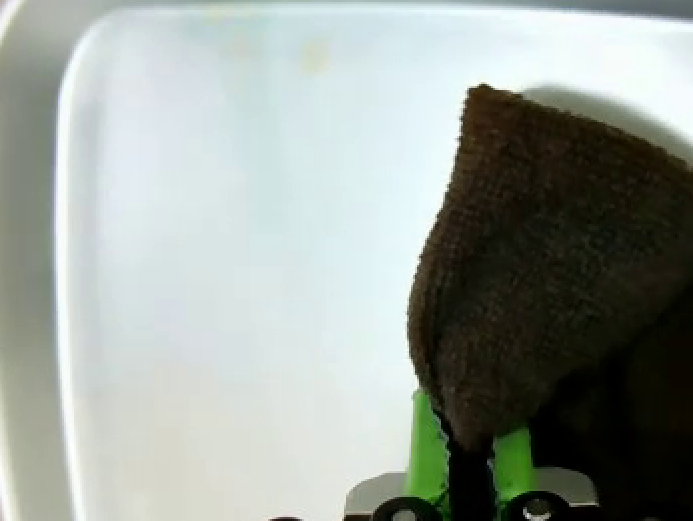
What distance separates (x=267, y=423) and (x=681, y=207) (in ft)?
0.42

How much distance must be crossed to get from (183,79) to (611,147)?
0.12 m

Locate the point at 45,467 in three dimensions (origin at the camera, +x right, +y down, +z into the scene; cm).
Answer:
(-11.3, 7.7, 24.9)

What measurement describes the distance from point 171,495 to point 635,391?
0.16 meters

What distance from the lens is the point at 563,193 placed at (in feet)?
0.40

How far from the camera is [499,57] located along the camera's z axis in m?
0.15

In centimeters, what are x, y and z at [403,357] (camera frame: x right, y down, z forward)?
(1.3, 2.3, 17.5)

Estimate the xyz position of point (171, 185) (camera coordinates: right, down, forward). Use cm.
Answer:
(-5.1, -2.1, 20.6)

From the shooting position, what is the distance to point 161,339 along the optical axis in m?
0.22

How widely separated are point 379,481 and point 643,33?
0.10 meters

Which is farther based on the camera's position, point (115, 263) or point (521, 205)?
point (115, 263)

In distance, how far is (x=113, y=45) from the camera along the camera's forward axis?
0.688 ft

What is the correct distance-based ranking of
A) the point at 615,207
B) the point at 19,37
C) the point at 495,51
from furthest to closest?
the point at 19,37 → the point at 495,51 → the point at 615,207

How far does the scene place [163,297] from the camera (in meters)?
0.21

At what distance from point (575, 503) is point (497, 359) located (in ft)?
0.10

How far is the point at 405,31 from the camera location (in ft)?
0.53

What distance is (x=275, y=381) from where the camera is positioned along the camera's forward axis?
19.7 cm

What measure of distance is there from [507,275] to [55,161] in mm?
166

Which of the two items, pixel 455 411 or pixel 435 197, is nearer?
pixel 455 411

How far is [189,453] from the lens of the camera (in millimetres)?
221

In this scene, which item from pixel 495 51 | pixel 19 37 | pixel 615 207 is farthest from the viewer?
pixel 19 37

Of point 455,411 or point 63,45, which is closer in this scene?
point 455,411

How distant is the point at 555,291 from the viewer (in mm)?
123
